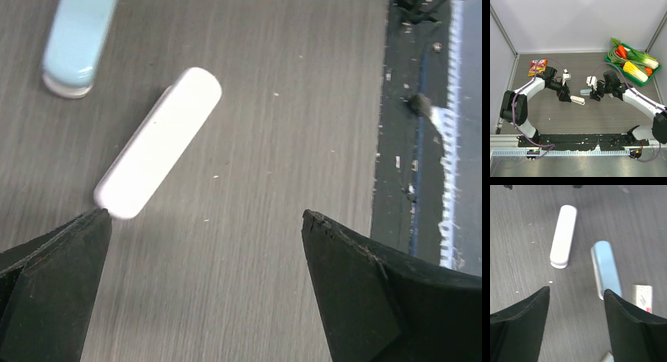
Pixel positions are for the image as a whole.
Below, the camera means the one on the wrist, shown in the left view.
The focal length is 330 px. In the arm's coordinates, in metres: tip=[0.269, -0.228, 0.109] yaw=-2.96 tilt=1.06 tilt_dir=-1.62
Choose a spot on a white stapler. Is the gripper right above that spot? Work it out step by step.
White stapler: at (158, 145)
Where the gripper would land: (157, 218)
Offset right in the picture ≈ -0.012 m
Offset up in the picture ≈ 0.042 m
Picture right, in the arm's axes = (cos(yaw), sin(yaw)) = (cos(-2.96), sin(-2.96)) = (-0.984, -0.181)
Picture up, in the arm's axes = (-sin(yaw), cos(yaw)) = (0.181, -0.984)
Move = offset right · picture right + offset up · picture up = -0.012 · (-0.984, -0.181) + 0.042 · (0.181, -0.984) = (0.019, -0.039) m
Goal = tip + move = (0.269, -0.228) + (0.019, -0.039) = (0.288, -0.267) m
Distance to move = √(0.019² + (-0.039)²) = 0.043 m
Lined up (within 0.02 m)? 0.043 ≥ 0.02, so no
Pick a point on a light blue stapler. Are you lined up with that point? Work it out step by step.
Light blue stapler: at (82, 31)
Where the gripper would land: (157, 218)
Offset right in the picture ≈ -0.056 m
Offset up in the picture ≈ 0.105 m
Picture right, in the arm's axes = (cos(yaw), sin(yaw)) = (cos(-2.96), sin(-2.96)) = (-0.984, -0.181)
Picture up, in the arm's axes = (-sin(yaw), cos(yaw)) = (0.181, -0.984)
Move = offset right · picture right + offset up · picture up = -0.056 · (-0.984, -0.181) + 0.105 · (0.181, -0.984) = (0.074, -0.093) m
Goal = tip + move = (0.269, -0.228) + (0.074, -0.093) = (0.343, -0.321) m
Distance to move = √(0.074² + (-0.093)²) = 0.119 m
Lined up (within 0.02 m)? 0.119 ≥ 0.02, so no
